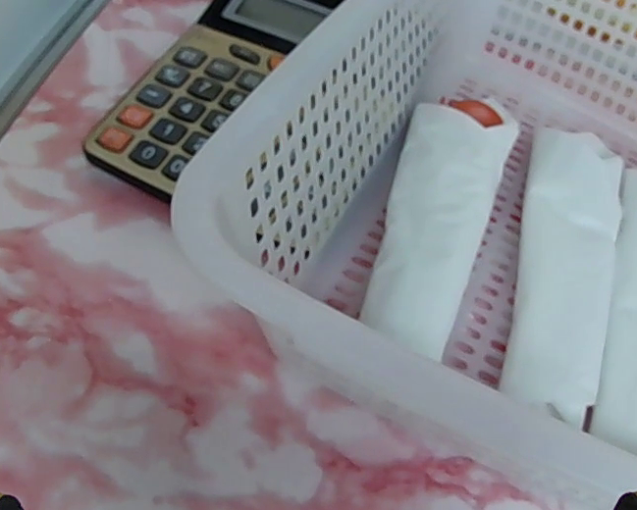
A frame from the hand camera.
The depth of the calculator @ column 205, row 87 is 0.369 m.
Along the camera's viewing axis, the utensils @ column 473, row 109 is 0.369 m out.
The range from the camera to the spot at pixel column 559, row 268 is 0.318 m.
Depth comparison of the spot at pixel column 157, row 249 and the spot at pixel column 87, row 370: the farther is the spot at pixel column 157, row 249.
